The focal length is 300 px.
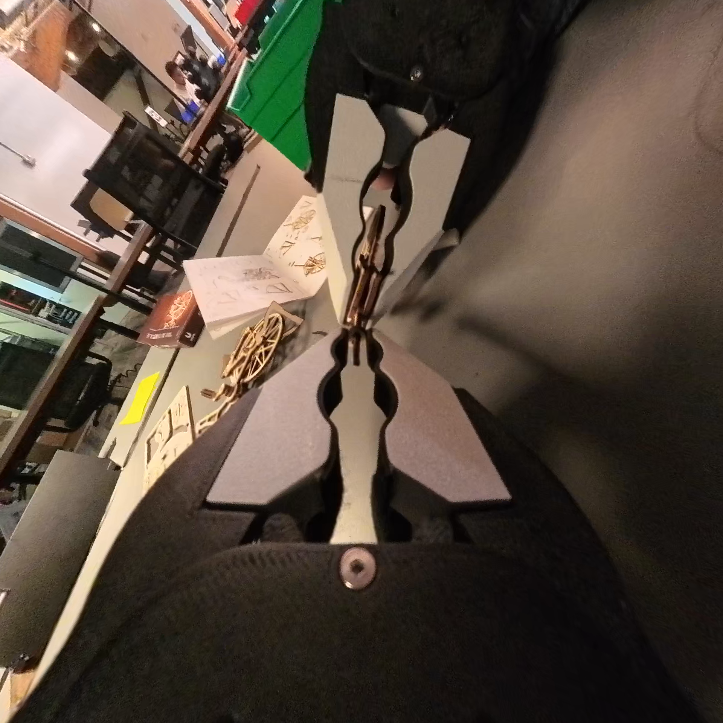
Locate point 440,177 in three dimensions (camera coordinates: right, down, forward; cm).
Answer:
(3.8, -8.8, 14.5)

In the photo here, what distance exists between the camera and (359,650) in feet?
0.137

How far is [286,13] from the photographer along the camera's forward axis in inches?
16.14

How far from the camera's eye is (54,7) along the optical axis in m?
4.640

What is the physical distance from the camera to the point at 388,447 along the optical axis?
3.00 inches

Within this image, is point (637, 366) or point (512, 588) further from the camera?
point (637, 366)

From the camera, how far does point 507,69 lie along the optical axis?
0.135 meters

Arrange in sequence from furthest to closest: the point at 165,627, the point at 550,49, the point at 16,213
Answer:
the point at 16,213 → the point at 550,49 → the point at 165,627

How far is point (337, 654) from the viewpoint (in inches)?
1.63

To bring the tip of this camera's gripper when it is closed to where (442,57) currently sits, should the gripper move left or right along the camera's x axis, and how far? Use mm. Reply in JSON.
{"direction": "right", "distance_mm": 34}

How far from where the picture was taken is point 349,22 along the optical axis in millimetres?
123

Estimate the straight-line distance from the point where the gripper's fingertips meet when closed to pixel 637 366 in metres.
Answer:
0.107

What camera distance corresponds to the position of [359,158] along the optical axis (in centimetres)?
13.9

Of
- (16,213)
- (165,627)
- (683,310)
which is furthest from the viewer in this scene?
(16,213)

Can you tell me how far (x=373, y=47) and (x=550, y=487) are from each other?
17.3 cm

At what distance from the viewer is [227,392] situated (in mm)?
240

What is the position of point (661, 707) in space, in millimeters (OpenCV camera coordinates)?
(40, 46, 40)

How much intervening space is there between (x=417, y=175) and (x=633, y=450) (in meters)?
0.139

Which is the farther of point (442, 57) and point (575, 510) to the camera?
point (442, 57)

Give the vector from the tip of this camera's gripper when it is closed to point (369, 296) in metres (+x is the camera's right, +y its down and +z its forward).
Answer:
(0.004, -0.018, 0.001)

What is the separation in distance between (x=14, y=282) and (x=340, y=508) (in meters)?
7.159

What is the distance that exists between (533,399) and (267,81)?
1.316ft

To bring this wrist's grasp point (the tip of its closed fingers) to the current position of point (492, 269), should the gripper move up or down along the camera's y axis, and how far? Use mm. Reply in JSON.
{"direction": "up", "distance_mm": 32}

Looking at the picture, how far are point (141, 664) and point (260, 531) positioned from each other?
0.91 inches

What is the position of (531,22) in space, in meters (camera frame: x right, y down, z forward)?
(0.100, -0.200, 0.179)

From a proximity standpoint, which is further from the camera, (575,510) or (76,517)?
(76,517)

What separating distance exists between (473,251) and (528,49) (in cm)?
13.7
